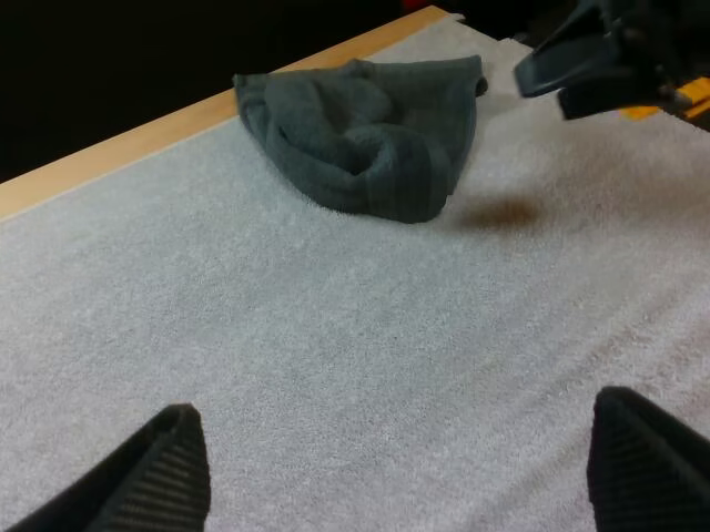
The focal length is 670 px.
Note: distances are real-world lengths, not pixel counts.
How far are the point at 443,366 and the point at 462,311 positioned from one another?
2.19 inches

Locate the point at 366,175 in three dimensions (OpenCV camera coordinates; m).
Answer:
(-0.002, -0.088, 0.574)

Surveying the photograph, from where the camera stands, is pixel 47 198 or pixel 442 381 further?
pixel 47 198

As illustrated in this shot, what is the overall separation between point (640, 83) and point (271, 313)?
0.311 meters

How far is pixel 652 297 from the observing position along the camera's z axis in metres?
0.539

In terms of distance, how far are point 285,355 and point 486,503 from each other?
179 mm

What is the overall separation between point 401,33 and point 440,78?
5.26 inches

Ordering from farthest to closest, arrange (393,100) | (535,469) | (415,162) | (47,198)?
(393,100), (47,198), (415,162), (535,469)

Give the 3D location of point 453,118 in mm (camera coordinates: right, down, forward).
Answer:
(88, -169, 713)

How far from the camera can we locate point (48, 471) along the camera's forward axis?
44.5cm

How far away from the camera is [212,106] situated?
738 mm

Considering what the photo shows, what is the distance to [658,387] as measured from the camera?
481 millimetres

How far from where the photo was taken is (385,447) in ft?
1.483

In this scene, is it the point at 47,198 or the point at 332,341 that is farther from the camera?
the point at 47,198

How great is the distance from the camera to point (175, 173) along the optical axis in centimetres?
65.8

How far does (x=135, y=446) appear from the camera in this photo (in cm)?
8.5

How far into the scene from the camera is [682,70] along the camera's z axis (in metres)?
0.437

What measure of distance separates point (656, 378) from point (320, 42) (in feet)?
1.972

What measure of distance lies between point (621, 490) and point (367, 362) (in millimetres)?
412

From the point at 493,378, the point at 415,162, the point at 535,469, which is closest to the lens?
the point at 535,469

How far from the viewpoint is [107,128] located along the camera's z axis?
76.0 cm

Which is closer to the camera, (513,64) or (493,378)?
(493,378)

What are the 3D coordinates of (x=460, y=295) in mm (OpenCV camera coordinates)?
(74, 13, 545)
